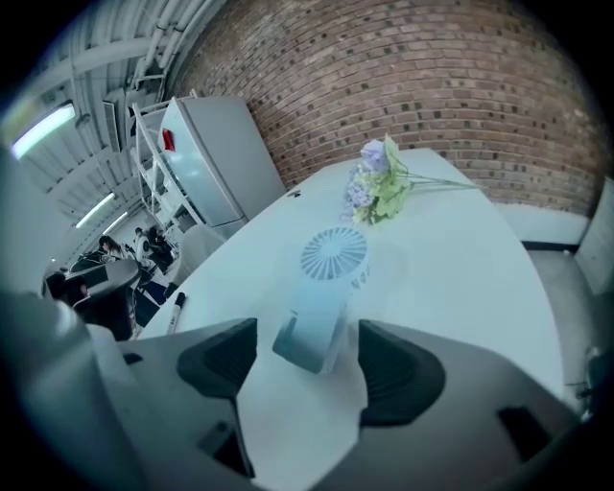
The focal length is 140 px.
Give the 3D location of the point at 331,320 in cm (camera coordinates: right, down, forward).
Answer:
(1.5, 4.8, 8.9)

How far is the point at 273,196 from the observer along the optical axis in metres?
1.094

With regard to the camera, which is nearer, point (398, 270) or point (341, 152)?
point (398, 270)

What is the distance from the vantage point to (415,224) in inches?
6.96

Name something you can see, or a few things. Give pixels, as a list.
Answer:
- small white handheld fan (324, 283)

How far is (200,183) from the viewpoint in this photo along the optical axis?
77.9cm

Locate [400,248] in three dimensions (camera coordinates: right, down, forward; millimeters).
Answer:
(112, 1, 158)

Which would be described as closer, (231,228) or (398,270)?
(398,270)

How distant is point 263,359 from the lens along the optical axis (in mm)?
116

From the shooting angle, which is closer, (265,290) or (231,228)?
(265,290)

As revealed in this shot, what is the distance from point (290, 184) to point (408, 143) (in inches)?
37.64

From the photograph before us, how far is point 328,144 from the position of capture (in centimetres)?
87.5

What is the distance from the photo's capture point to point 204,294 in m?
0.237

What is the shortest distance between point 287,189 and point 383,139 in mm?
875

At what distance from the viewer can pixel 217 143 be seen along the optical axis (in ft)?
2.212

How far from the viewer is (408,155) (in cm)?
47.9

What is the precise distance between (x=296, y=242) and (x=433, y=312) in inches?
8.53

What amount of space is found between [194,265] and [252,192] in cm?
65.8
